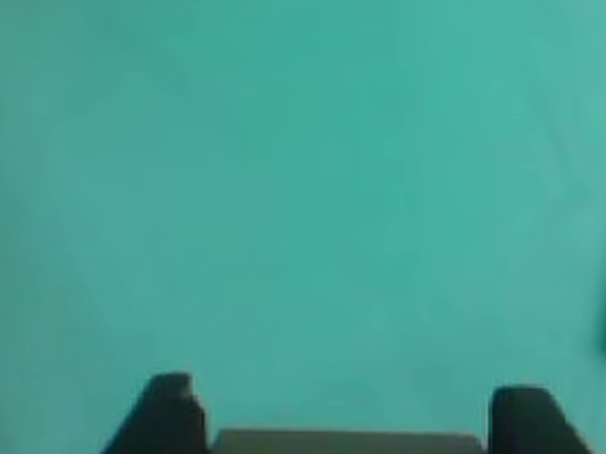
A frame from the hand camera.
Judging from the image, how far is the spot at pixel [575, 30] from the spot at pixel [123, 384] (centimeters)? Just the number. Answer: 13.2
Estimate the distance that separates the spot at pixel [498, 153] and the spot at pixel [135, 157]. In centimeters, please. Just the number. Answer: 8.4
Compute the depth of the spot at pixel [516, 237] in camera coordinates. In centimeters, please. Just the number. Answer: 24.7
